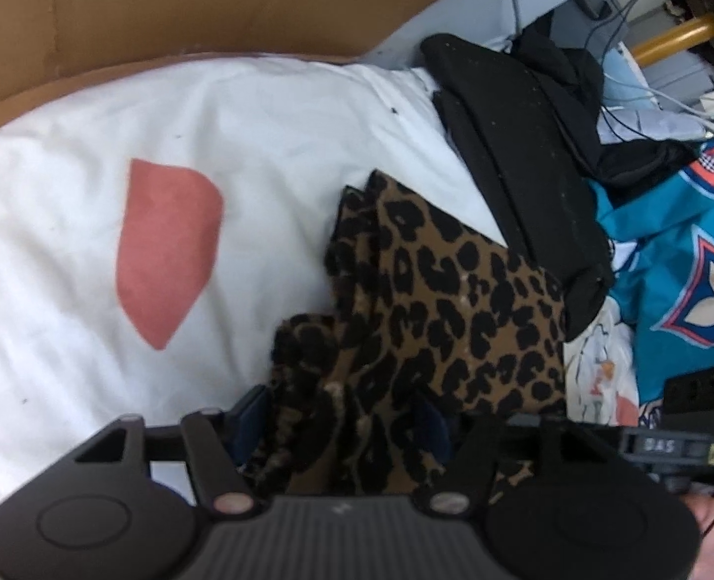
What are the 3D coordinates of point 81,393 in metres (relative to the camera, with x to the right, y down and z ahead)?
(-0.111, 0.040, 0.112)

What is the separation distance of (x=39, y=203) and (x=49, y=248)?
2.4 cm

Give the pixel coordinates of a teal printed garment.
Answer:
(668, 257)

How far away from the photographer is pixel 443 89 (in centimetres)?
25.7

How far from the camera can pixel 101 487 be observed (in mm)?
50

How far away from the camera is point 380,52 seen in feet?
0.829

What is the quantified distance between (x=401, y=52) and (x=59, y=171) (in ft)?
0.878

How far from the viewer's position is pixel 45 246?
11.6cm

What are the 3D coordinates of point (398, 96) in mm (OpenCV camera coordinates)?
(31, -142, 240)

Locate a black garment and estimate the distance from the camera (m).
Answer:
[520, 156], 0.270 m

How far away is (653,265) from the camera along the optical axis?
382mm

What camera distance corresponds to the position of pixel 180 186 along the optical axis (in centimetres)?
15.0

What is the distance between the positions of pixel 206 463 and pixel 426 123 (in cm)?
25.0

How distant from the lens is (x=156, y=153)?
0.151m

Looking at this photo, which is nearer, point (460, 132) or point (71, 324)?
point (71, 324)

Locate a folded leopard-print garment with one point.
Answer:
[455,306]

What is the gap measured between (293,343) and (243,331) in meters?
0.023

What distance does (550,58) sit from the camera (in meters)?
0.343

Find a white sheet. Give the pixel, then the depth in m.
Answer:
(47, 257), 0.116 m

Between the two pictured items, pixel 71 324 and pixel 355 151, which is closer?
pixel 71 324

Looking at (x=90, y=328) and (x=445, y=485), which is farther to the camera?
(x=90, y=328)
